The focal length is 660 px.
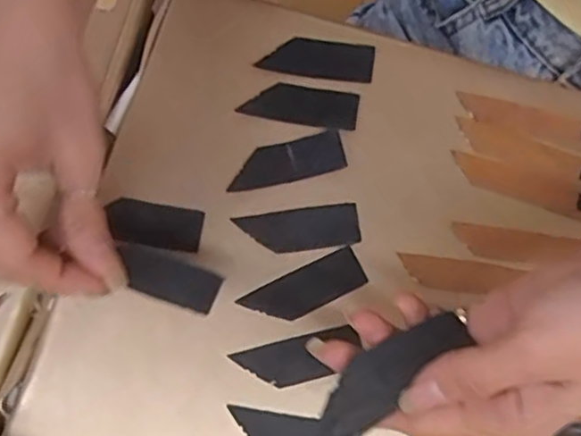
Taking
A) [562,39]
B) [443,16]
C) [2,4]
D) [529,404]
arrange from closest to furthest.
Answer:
1. [529,404]
2. [2,4]
3. [562,39]
4. [443,16]

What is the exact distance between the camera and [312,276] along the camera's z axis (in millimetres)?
348

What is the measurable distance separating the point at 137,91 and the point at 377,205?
5.86 inches

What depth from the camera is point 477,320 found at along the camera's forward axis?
288 millimetres

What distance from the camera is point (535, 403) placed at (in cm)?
24.2

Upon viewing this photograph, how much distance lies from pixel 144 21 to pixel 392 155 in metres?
0.16

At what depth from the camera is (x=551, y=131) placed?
363mm

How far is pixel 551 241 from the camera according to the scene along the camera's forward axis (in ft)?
1.14

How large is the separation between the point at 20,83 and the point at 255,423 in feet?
0.62

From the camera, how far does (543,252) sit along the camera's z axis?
0.35 meters

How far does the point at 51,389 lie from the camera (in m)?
0.33

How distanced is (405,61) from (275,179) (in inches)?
4.01

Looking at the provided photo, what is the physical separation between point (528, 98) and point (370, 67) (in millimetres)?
90

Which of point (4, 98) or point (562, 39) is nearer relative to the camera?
point (4, 98)

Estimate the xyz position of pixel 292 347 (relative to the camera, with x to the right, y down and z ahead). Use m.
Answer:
(0.001, 0.066, 0.339)

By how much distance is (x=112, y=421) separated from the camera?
0.33 meters

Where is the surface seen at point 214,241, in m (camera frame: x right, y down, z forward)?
(-0.040, 0.012, 0.350)

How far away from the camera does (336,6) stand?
135.6 cm

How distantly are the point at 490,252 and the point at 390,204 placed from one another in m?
0.06

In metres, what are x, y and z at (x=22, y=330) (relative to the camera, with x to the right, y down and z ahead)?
(-0.137, 0.057, 0.343)

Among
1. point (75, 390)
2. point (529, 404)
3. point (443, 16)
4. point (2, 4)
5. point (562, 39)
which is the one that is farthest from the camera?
point (443, 16)

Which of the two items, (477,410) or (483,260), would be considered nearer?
(477,410)
